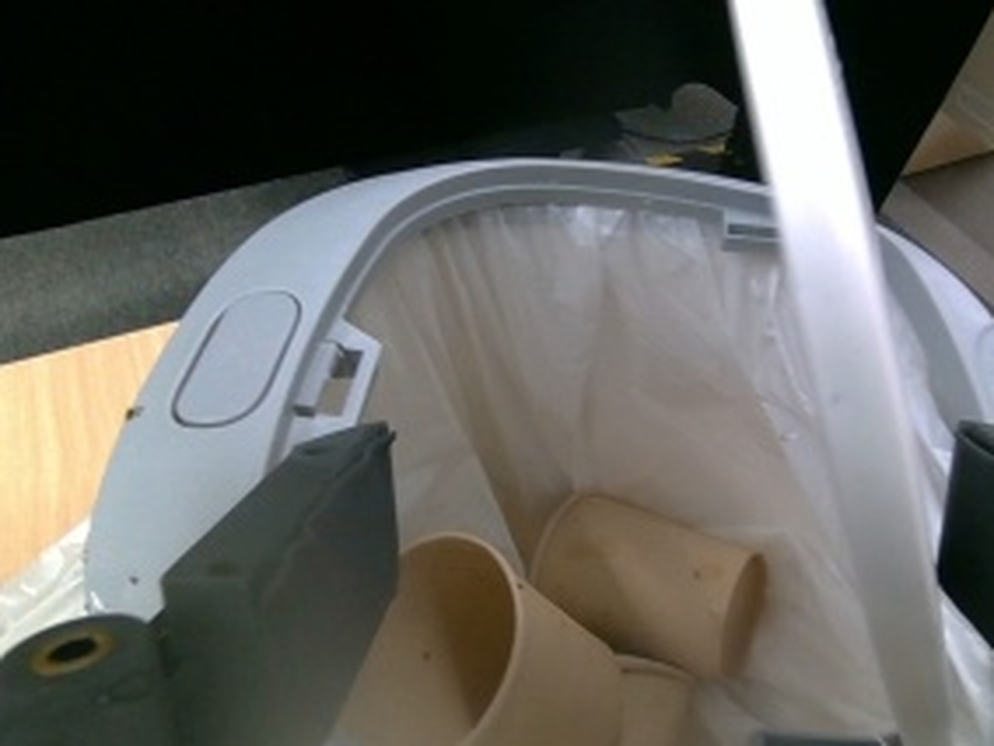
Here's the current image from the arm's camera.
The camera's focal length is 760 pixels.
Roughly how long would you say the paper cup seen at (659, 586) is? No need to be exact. 9 cm
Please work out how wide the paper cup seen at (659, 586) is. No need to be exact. 5 cm
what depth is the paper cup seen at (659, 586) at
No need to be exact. 30 cm
